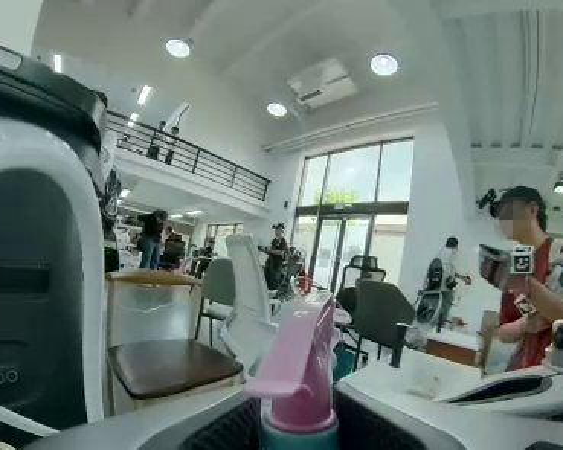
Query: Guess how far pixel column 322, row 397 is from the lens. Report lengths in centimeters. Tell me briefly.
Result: From where the picture was taken, pixel column 322, row 397 is about 6.6cm away.
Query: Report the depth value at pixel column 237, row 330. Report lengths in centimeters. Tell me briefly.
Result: From the viewpoint of this photo, pixel column 237, row 330 is 96.9cm away.
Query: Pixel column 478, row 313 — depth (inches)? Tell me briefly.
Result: The camera sees pixel column 478, row 313 at a depth of 116.9in.
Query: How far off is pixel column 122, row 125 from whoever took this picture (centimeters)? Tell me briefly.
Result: The depth of pixel column 122, row 125 is 473.8cm.
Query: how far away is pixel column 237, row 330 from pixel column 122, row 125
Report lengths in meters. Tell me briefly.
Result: The Euclidean distance from pixel column 122, row 125 to pixel column 237, row 330 measures 5.810m.
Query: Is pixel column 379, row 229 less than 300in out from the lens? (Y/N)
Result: Y
